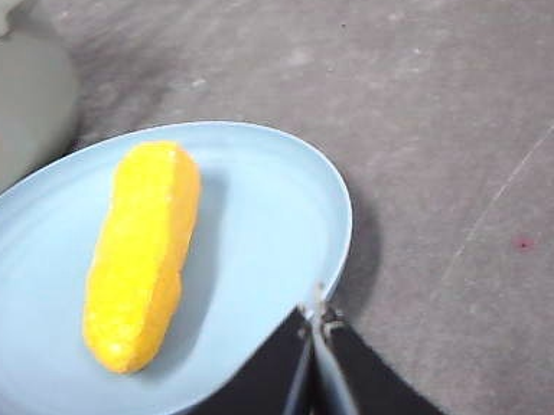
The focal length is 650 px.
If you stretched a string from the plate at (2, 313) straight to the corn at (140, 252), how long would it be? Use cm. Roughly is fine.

approx. 8 centimeters

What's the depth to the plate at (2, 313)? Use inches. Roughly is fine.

approx. 12 inches

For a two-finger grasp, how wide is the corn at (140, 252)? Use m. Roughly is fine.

approx. 0.04 meters

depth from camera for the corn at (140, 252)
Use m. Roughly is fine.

approx. 0.27 meters

